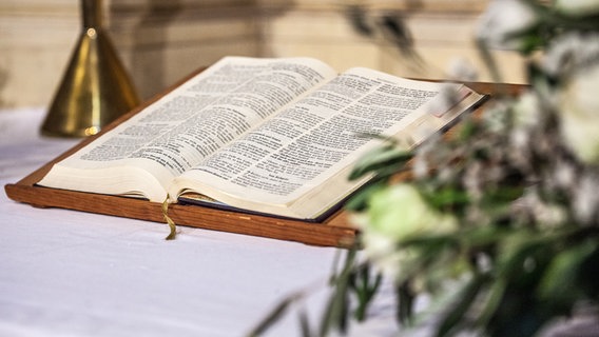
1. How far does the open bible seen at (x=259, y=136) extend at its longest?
approximately 0.4 m
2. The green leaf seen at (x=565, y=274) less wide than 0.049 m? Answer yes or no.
yes
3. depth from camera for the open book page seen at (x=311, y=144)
approximately 1.3 m
